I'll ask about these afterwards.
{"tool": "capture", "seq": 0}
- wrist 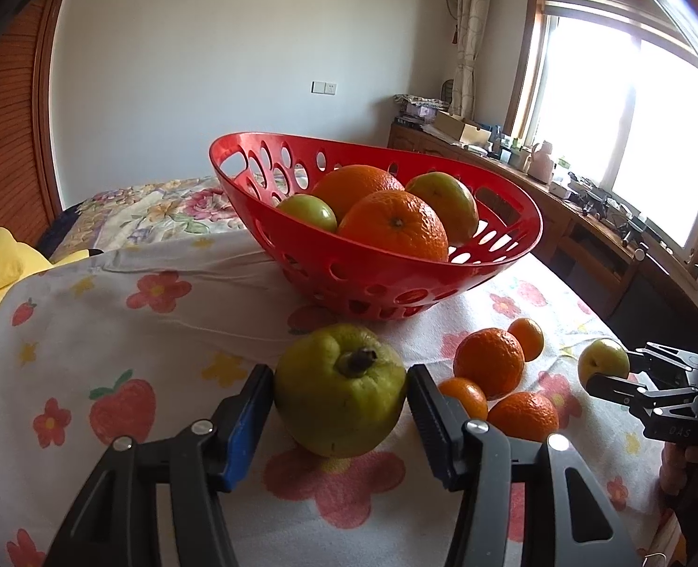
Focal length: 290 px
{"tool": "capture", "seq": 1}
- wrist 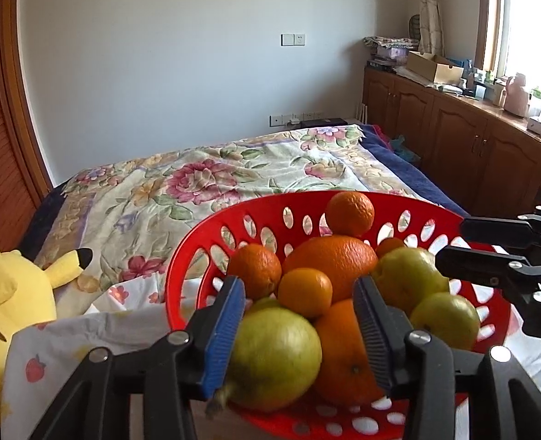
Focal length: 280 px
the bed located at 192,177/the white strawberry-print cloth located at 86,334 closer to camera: The white strawberry-print cloth.
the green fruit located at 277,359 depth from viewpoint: 118 millimeters.
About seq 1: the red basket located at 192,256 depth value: 206 millimeters.
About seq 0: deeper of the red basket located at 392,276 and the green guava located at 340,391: The red basket.
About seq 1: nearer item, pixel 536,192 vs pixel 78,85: Pixel 536,192.
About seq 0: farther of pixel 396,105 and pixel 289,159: Pixel 396,105.
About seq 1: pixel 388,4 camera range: 1531 millimeters.
